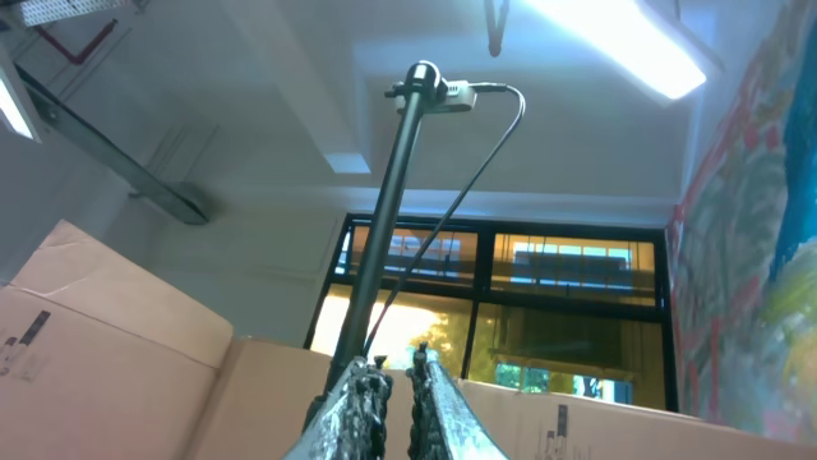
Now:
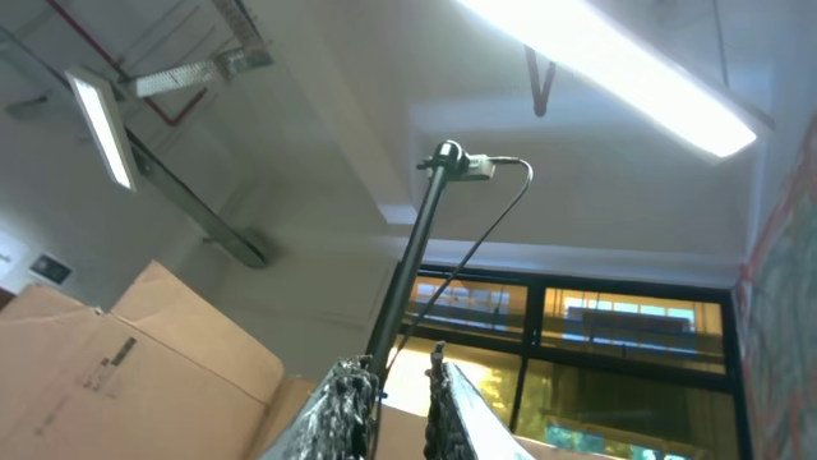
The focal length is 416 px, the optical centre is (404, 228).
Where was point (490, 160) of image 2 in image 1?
[472, 87]
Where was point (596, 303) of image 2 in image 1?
[543, 247]
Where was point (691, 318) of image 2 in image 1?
[627, 257]
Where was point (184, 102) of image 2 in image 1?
[89, 37]
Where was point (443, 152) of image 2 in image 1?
[418, 75]
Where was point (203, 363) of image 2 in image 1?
[139, 332]
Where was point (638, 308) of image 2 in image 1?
[581, 250]
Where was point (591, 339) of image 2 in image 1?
[538, 281]
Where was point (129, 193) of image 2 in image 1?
[35, 145]
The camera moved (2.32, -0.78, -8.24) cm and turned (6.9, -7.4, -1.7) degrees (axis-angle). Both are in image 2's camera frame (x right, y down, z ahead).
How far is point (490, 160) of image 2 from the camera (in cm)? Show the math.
Same point in image 1: (472, 87)
Lens distortion: small
Corrected for the turn = (472, 87) rotated by (-6.9, 7.4, 1.7) degrees = (529, 140)
Disparity in x = 529 - 490 = 39 px
Pixels from centre = 529 - 404 = 125 px
Depth = (focal length * move right - pixels from centre * move ahead) / disparity = (416 * 2.32 - 125 * (-8.24)) / 39 = (965.12 - (-1030)) / 39 = 1995.12 / 39 = 51.2 cm
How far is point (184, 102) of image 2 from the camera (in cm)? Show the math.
Same point in image 1: (89, 37)
Lens distortion: small
Corrected for the turn = (89, 37) rotated by (-6.9, 7.4, 1.7) degrees = (182, 100)
Disparity in x = 182 - 184 = -2 px, too small to triangulate
Estimated depth: about 331.1 cm
